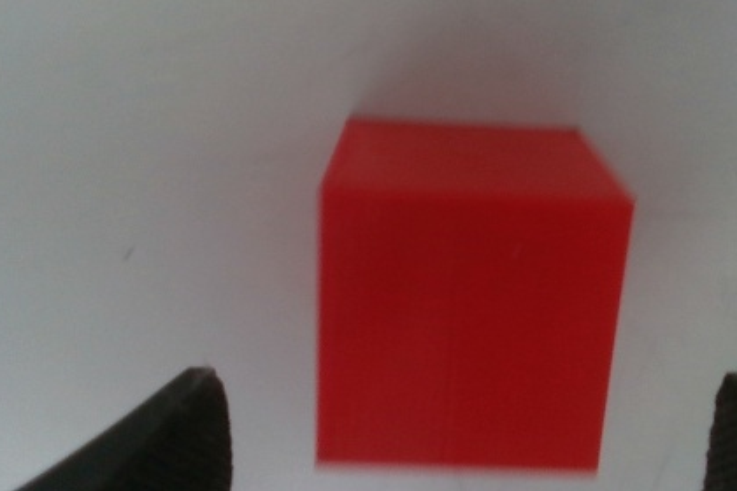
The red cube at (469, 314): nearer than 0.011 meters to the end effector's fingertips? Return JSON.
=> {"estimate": false}
